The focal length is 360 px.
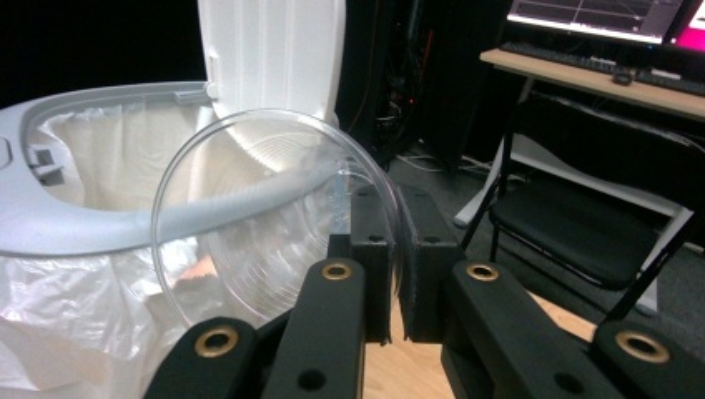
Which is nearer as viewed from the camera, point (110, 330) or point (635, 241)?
point (110, 330)

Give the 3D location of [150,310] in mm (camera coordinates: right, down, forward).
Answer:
(-86, 47, 153)

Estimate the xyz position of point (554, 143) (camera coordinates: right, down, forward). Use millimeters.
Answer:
(474, -129, 841)

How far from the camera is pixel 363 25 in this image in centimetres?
142.8

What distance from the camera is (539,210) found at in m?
1.020

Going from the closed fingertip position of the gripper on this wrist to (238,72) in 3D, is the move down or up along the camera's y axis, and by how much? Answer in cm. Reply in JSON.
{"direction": "up", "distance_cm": 10.1}

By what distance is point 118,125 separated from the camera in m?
0.280

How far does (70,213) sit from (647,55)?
179.2cm

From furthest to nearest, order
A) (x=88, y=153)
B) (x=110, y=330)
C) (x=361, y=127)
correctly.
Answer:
(x=361, y=127)
(x=88, y=153)
(x=110, y=330)

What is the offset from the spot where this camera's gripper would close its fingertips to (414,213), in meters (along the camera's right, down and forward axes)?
(0.007, -0.003, -0.021)

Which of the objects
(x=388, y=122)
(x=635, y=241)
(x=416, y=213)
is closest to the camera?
(x=416, y=213)

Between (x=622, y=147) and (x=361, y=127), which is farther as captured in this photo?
(x=361, y=127)

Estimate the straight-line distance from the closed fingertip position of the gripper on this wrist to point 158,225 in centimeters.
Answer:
9.1

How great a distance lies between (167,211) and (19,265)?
5.8 centimetres

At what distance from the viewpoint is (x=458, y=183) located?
1.984 meters

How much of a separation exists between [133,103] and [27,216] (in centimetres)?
16.4

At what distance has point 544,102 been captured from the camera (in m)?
0.786

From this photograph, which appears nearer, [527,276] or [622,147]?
[622,147]

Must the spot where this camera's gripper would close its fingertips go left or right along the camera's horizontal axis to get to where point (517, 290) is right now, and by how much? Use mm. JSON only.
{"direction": "right", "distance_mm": 21}

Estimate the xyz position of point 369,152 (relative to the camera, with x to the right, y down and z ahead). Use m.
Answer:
(0.094, -0.241, 1.865)

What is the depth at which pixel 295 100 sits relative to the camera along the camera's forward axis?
22.1 centimetres

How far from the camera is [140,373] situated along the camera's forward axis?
156 millimetres

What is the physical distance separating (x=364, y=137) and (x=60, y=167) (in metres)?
1.589

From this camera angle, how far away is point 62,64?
93.0 centimetres

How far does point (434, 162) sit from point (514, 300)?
2175 millimetres

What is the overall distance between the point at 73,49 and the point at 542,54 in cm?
152.8

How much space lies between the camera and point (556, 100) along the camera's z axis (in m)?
0.759
